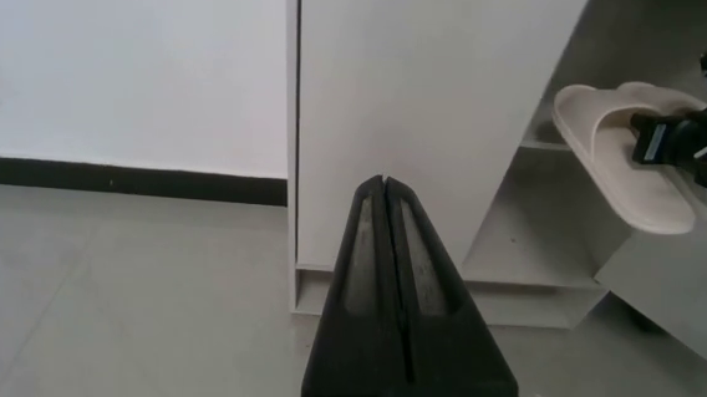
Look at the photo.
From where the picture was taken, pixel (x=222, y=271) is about 777 mm away.
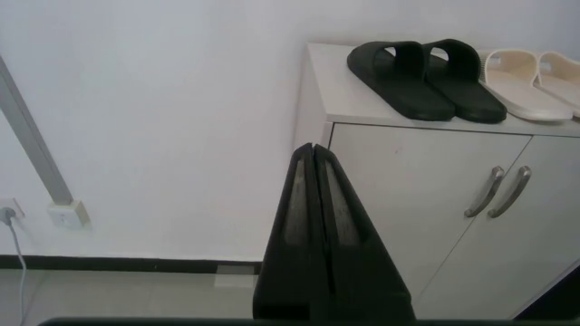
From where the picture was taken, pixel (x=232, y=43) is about 589 mm away.
